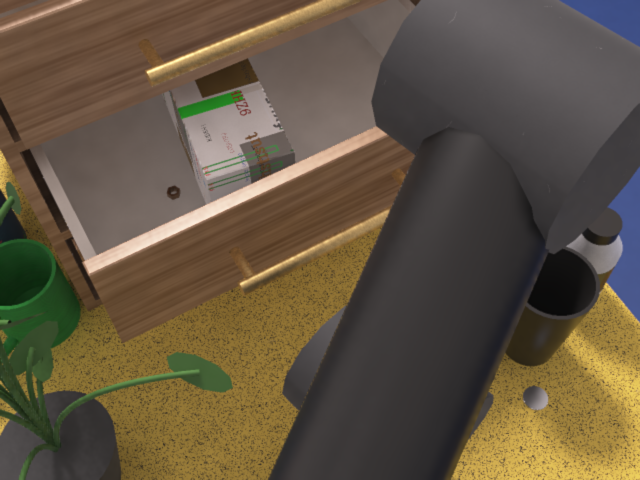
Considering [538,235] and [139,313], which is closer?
[538,235]

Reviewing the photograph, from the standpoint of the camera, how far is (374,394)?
0.968 ft

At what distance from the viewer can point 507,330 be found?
12.24 inches

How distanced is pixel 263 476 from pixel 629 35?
1.792 m

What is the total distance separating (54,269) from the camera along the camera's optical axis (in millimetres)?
660

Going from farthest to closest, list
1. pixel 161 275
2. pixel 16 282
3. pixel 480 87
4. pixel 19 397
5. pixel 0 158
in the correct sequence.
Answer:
pixel 0 158 > pixel 16 282 > pixel 161 275 > pixel 19 397 > pixel 480 87

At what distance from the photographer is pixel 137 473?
64.3cm

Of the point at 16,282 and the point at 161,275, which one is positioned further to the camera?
the point at 16,282

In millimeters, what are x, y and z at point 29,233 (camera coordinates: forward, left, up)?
(774, 281, 6)

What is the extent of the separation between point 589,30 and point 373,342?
0.145 m

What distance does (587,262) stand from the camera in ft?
2.042

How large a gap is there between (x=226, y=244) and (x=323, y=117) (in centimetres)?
18.9

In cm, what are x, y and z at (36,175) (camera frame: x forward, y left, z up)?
(66.2, 23.4, 5.3)

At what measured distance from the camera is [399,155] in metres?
0.580

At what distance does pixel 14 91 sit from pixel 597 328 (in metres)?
0.513

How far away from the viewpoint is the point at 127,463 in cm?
64.8

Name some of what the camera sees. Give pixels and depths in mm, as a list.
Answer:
- coin [535, 398]: 670 mm

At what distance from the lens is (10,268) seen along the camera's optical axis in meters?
0.699
